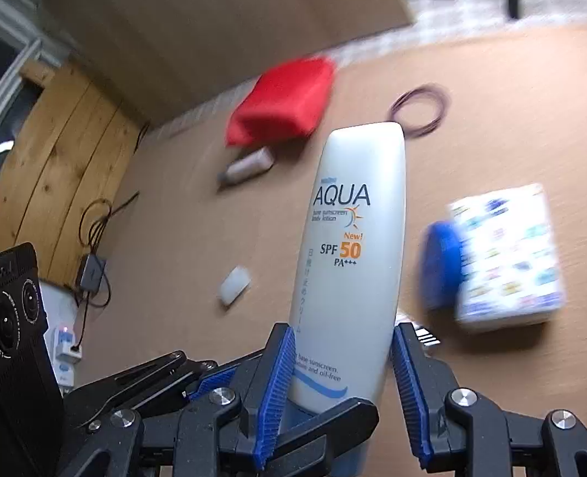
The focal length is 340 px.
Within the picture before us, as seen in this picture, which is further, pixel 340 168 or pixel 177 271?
pixel 177 271

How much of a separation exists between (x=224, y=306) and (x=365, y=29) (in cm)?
34.2

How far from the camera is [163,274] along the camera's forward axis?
0.404 m

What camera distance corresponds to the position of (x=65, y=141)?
57.1cm

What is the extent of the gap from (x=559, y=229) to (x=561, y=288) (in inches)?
1.45

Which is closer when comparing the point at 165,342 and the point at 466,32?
the point at 466,32

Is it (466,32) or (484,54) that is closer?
(484,54)

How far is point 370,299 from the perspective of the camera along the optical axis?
10.5 centimetres

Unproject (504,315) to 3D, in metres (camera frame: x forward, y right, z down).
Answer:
(0.140, 0.103, 0.038)

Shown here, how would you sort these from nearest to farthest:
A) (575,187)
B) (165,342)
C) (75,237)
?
(575,187) → (165,342) → (75,237)

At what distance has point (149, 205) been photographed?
1.679 feet

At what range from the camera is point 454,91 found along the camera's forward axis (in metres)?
0.240

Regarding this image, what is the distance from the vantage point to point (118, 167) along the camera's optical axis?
0.669 meters

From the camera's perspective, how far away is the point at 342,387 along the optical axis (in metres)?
0.104

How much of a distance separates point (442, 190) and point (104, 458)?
9.17 inches

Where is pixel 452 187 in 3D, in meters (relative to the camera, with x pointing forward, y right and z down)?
(0.213, 0.108, -0.036)

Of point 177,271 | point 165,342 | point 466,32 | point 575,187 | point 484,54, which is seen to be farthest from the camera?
point 177,271

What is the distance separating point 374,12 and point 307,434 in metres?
0.394

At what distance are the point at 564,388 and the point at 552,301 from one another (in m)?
0.054

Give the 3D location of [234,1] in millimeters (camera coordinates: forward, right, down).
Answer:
(354, -87, -303)

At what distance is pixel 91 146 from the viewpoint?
619 millimetres

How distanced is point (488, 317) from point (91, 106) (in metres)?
0.790

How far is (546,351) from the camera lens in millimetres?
138
